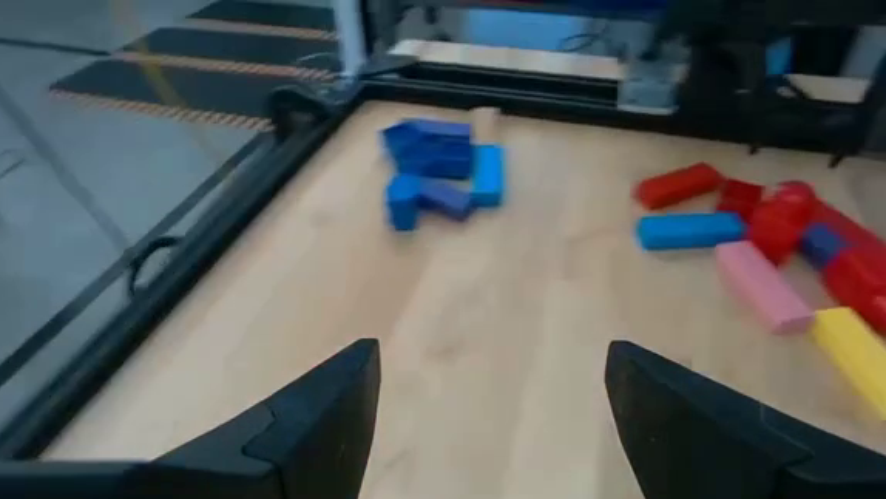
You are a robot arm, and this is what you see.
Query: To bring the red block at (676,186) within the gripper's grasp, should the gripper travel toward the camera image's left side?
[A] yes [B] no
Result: B
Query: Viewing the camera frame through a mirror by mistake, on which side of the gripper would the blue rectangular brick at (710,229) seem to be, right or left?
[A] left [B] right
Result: A
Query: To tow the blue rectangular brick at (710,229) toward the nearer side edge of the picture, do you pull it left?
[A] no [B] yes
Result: A
